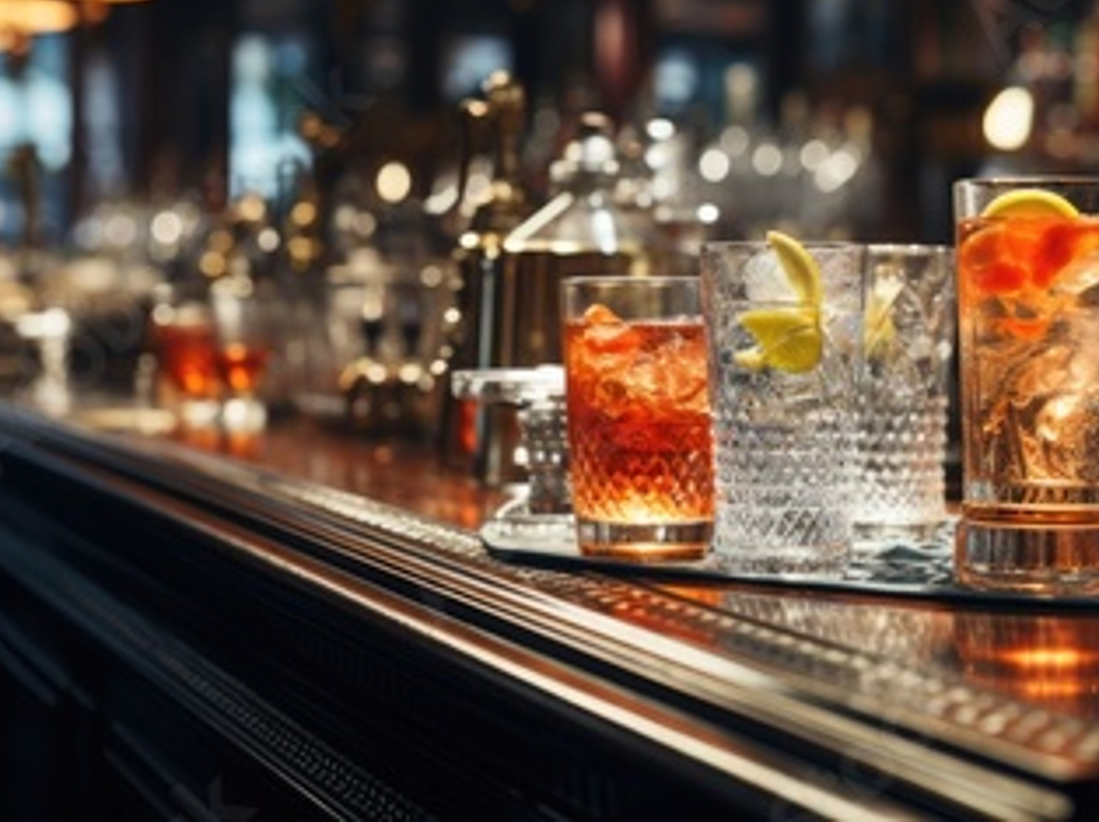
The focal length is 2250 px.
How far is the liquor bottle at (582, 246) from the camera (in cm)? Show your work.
Edges: (619, 166), (495, 362)
Physical size ≈ 22.5 cm
Size in pixels = √((619 - 495)² + (362 - 166)²) = 232 px
Distance from the camera = focal length × physical size / size in pixels = 2250 × 22.5 / 232 = 218.2 cm
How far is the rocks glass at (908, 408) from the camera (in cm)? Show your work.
Edges: (909, 244), (899, 539)
Physical size ≈ 20.4 cm
Size in pixels = √((909 - 899)² + (539 - 244)²) = 295 px
Distance from the camera = focal length × physical size / size in pixels = 2250 × 20.4 / 295 = 155.6 cm
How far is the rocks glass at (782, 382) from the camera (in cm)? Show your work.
Edges: (782, 234), (782, 576)
Physical size ≈ 21.7 cm
Size in pixels = 576 - 234 = 342 px
Distance from the camera = focal length × physical size / size in pixels = 2250 × 21.7 / 342 = 142.8 cm
